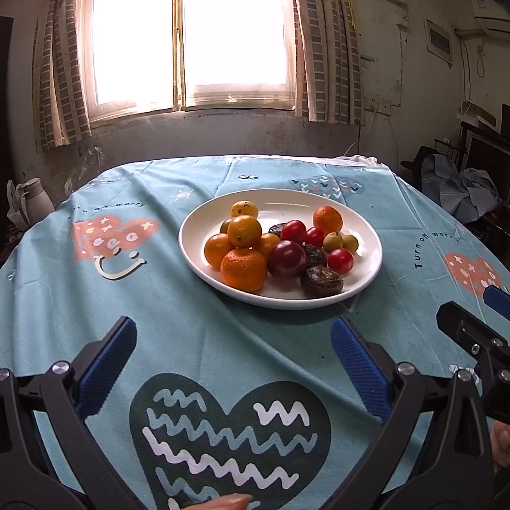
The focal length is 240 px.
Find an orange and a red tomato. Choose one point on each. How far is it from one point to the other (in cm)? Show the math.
Orange: pixel (244, 268), depth ≈ 22.2 cm
Red tomato: pixel (340, 261), depth ≈ 24.7 cm
Difference in the image plane ≈ 10.8 cm
Depth difference = 24.7 - 22.2 = 2.5 cm
Total distance = √(difference in the image plane² + depth difference²) = √(10.8² + 2.5²) = 11.1 cm
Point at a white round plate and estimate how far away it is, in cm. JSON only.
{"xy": [279, 206], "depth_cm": 38.5}
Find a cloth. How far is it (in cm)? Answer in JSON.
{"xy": [216, 376], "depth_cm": 17.6}
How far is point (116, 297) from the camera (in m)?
0.24
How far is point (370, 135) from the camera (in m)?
1.03
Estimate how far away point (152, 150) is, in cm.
107.6
